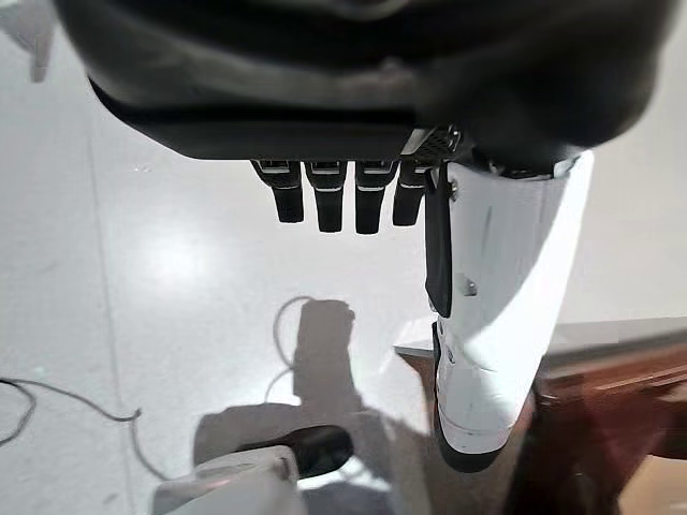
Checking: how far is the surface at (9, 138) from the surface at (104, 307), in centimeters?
38.9 cm
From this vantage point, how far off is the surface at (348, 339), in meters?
0.600 m
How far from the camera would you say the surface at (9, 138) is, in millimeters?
642 mm
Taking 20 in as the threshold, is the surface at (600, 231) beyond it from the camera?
yes
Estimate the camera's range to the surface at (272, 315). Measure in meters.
0.598 m
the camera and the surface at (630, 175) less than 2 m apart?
yes
